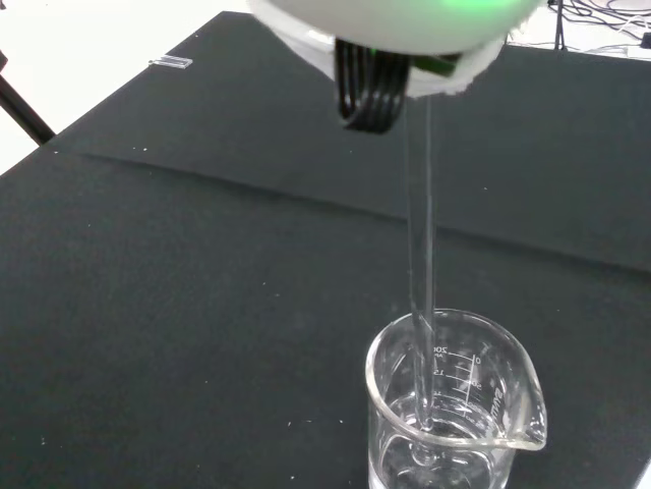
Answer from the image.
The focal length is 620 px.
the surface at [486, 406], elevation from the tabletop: 50 millimetres.
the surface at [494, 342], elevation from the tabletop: 90 millimetres.
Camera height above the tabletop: 304 millimetres.
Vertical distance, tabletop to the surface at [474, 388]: 56 millimetres.
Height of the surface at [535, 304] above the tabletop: 0 millimetres.
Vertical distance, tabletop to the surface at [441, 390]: 49 millimetres.
